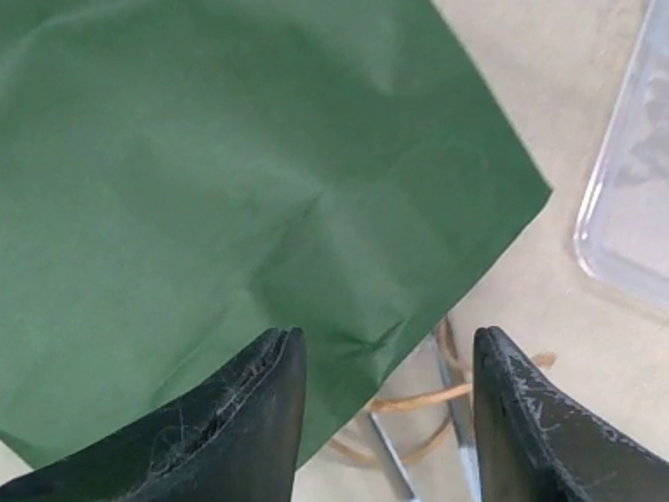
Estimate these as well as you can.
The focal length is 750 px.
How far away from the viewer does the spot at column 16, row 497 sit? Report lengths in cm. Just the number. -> 7.3
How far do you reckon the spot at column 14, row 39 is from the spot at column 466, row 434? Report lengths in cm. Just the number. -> 28.5
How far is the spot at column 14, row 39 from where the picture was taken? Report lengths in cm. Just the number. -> 23.8
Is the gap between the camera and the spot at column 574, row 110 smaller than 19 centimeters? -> No
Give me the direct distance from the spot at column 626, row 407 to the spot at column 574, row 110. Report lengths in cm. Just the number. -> 18.0
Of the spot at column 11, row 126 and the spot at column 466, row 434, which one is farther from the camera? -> spot at column 466, row 434
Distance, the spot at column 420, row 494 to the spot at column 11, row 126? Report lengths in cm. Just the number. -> 27.6
